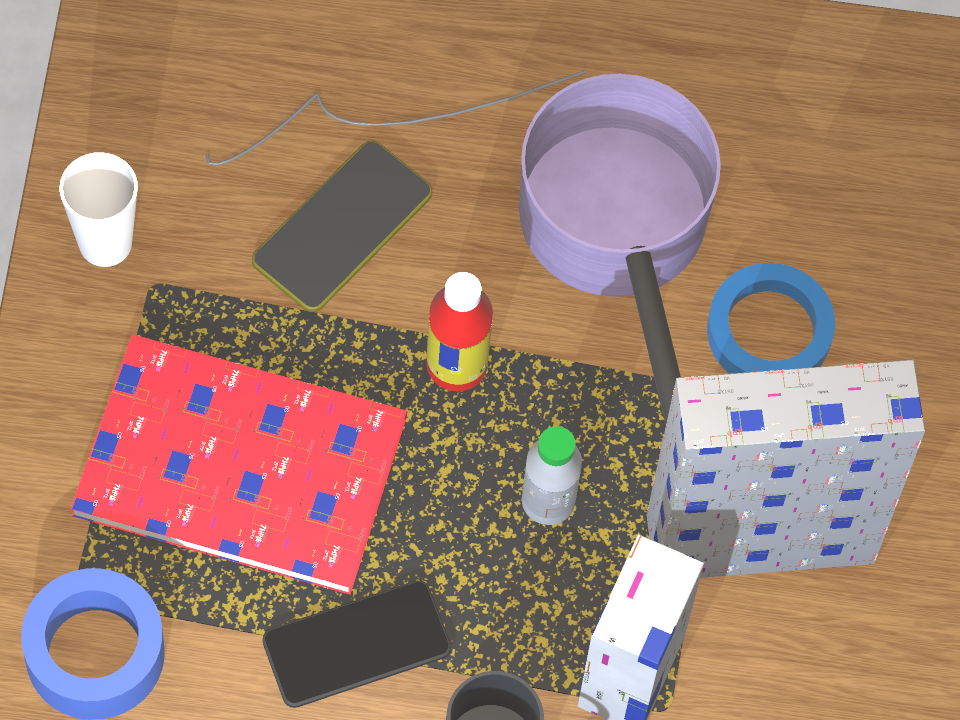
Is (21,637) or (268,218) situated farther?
(268,218)

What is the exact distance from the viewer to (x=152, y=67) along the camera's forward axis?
333.3cm

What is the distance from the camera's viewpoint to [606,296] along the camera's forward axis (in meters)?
3.261

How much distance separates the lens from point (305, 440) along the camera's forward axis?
10.417ft

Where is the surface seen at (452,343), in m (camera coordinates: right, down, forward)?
(-0.023, -0.014, 3.127)

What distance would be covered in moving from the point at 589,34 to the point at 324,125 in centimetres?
25.4

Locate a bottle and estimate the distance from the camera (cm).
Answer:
[551,477], 308.4 cm

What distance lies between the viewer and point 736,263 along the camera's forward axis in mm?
3278

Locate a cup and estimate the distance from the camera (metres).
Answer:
(100, 206), 3.247 metres

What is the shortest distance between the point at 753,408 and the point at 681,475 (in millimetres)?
83

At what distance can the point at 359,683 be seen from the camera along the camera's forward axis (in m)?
3.102

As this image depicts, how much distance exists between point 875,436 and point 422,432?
46.4cm

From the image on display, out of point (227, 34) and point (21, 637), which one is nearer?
point (21, 637)

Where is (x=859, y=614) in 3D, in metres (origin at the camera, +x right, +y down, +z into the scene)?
(0.318, 0.213, 3.153)

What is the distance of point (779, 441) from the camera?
2891mm

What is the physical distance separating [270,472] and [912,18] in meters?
0.726

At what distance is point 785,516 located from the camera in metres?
3.042

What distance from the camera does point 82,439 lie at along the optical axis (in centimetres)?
318.9
